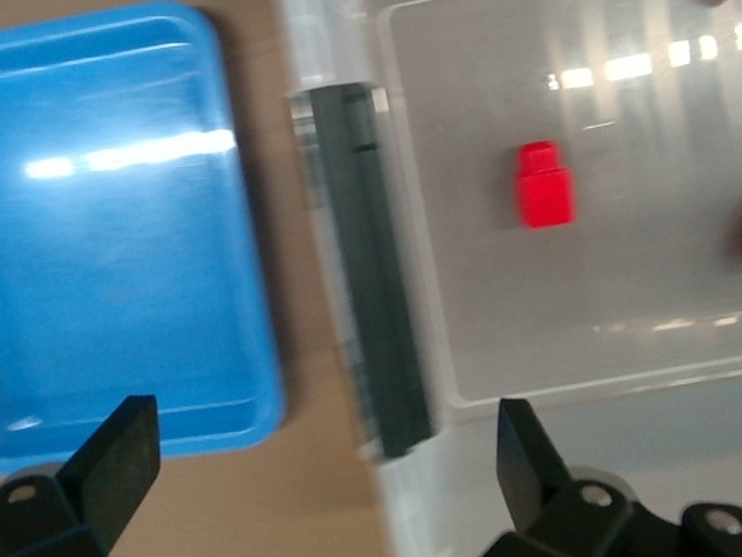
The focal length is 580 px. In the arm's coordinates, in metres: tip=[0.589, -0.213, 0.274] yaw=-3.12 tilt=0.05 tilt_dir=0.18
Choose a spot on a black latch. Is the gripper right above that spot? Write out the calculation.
Black latch: at (368, 283)
Spot straight below the gripper: (352, 326)
Offset right in the picture ≈ 0.008 m
Offset up in the picture ≈ 0.020 m
Picture right, in the arm's axes = (cos(yaw), sin(yaw)) = (cos(-3.12), sin(-3.12)) = (-1.000, -0.022)
Picture up, in the arm's axes = (-sin(yaw), cos(yaw)) = (0.022, -1.000)
Move = offset right × picture right + offset up × picture up = 0.008 × (-1.000, -0.022) + 0.020 × (0.022, -1.000) = (-0.008, -0.020) m
Goal = tip + move = (0.589, -0.213) + (-0.008, -0.020) = (0.581, -0.233) m
Distance to move = √((-0.008)² + (-0.020)²) = 0.022 m
Lined up (within 0.02 m)? 0.022 ≥ 0.02, so no
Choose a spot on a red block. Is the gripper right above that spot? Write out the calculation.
Red block: at (543, 180)
Spot straight below the gripper: (352, 326)
Offset right in the picture ≈ 0.119 m
Offset up in the picture ≈ 0.059 m
Picture right, in the arm's axes = (cos(yaw), sin(yaw)) = (cos(-3.12), sin(-3.12)) = (-1.000, -0.022)
Picture up, in the arm's axes = (-sin(yaw), cos(yaw)) = (0.022, -1.000)
Move = offset right × picture right + offset up × picture up = 0.119 × (-1.000, -0.022) + 0.059 × (0.022, -1.000) = (-0.118, -0.062) m
Goal = tip + move = (0.589, -0.213) + (-0.118, -0.062) = (0.471, -0.275) m
Distance to move = √((-0.118)² + (-0.062)²) = 0.133 m
Lined up (within 0.02 m)? 0.133 ≥ 0.02, so no
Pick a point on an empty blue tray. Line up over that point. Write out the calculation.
Empty blue tray: at (75, 239)
Spot straight below the gripper: (352, 326)
Offset right in the picture ≈ -0.230 m
Offset up in the picture ≈ 0.019 m
Picture right, in the arm's axes = (cos(yaw), sin(yaw)) = (cos(-3.12), sin(-3.12)) = (-1.000, -0.022)
Picture up, in the arm's axes = (-sin(yaw), cos(yaw)) = (0.022, -1.000)
Move = offset right × picture right + offset up × picture up = -0.230 × (-1.000, -0.022) + 0.019 × (0.022, -1.000) = (0.230, -0.014) m
Goal = tip + move = (0.589, -0.213) + (0.230, -0.014) = (0.819, -0.227) m
Distance to move = √(0.230² + (-0.014)²) = 0.230 m
Lined up before moving (within 0.02 m)? 0.230 ≥ 0.02, so no
